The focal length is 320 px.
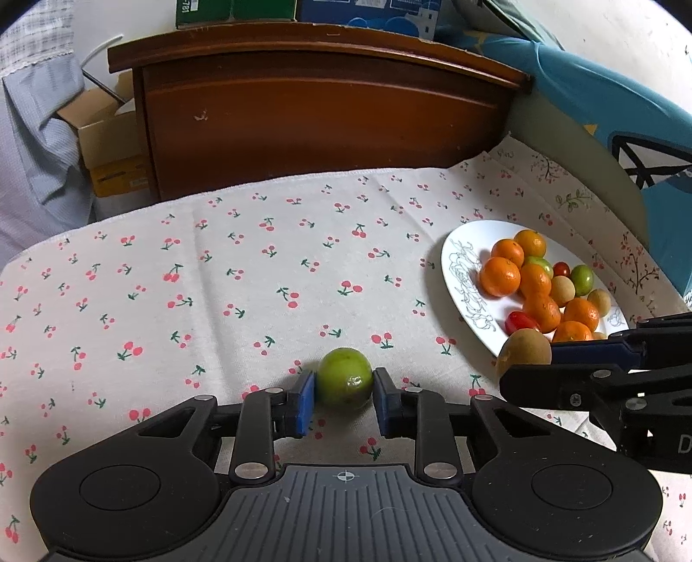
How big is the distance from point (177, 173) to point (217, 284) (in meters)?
0.194

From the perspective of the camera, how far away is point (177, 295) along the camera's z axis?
200mm

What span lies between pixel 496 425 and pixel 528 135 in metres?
0.420

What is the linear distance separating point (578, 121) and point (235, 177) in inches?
16.17

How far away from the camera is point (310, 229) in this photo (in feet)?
0.863

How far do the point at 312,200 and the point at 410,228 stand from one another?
0.094 meters

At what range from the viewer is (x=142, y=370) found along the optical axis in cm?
16.0

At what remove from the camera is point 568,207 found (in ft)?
0.964

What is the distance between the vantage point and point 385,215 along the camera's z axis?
0.973ft

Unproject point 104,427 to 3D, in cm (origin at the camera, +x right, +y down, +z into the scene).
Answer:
(-13.5, 7.2, 13.1)

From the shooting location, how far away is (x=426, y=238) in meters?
0.282

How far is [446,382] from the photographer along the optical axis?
0.613ft

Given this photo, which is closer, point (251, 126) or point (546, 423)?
point (546, 423)

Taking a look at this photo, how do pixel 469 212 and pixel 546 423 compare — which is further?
pixel 469 212

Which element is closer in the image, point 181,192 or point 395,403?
point 395,403

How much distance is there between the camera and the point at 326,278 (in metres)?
0.229

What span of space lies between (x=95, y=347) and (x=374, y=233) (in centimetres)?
23.6

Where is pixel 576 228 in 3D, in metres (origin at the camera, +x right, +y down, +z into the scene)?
(0.258, -0.079, 0.291)

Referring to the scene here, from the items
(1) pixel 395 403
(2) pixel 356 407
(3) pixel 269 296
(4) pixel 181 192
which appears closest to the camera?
(1) pixel 395 403

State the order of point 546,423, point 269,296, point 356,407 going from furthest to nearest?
point 269,296 → point 356,407 → point 546,423

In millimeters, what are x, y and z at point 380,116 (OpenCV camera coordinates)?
(38, -209, 327)

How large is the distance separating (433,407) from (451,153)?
390mm

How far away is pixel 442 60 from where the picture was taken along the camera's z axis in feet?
0.892
